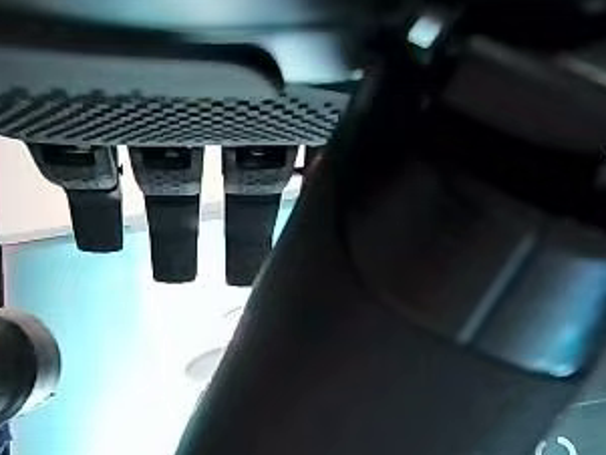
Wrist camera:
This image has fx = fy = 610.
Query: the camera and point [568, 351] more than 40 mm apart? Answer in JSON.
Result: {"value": true}
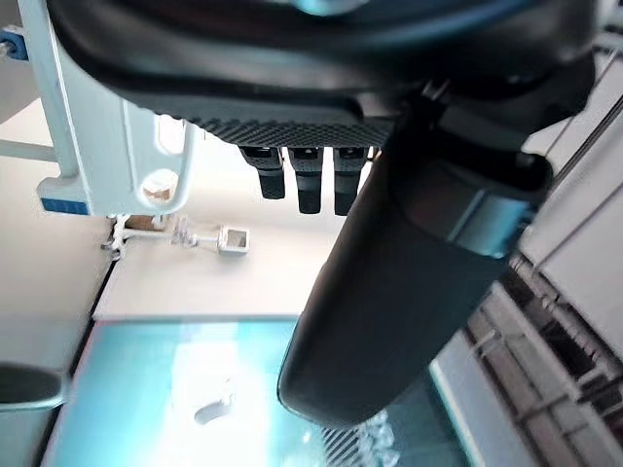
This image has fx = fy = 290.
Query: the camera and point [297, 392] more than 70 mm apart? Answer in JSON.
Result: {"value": true}
